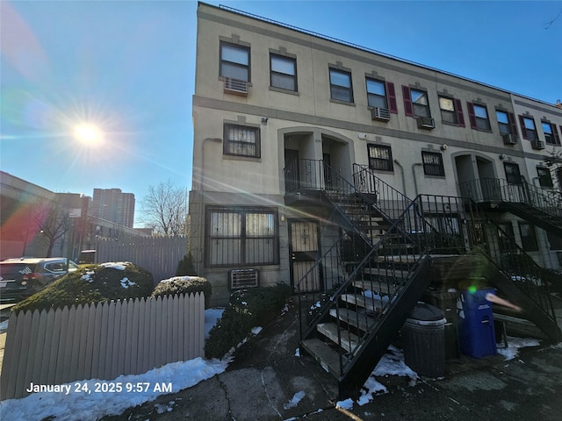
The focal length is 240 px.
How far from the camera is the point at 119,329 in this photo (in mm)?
3855

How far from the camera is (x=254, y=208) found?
27.8 feet

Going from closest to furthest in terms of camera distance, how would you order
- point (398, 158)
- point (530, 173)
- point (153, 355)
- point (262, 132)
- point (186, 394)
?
1. point (186, 394)
2. point (153, 355)
3. point (262, 132)
4. point (398, 158)
5. point (530, 173)

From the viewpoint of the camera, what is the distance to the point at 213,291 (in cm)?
750

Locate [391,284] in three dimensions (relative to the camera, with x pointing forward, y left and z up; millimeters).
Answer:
(4195, -1905, -1283)

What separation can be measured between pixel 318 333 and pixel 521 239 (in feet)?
46.9

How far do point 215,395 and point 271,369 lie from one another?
936 mm

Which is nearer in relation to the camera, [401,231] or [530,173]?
[401,231]

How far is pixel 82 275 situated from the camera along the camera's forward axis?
5.12 meters

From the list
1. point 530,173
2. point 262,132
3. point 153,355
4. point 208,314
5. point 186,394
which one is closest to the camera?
point 186,394

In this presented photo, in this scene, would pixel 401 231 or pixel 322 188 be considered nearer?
pixel 401 231

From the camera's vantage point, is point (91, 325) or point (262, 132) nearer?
point (91, 325)

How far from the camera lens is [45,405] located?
311 cm

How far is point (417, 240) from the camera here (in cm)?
402

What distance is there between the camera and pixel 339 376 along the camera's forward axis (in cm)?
309

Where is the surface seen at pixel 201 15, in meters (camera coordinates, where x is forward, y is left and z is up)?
(9.02, 2.95, 7.26)

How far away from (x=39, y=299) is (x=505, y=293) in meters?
8.45

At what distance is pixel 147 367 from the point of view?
12.7 ft

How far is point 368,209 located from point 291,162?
3.69 meters

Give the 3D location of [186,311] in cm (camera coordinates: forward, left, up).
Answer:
(419, 163, -175)

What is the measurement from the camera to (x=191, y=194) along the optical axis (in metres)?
7.84

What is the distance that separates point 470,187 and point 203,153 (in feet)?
41.7

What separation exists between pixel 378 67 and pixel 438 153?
203 inches
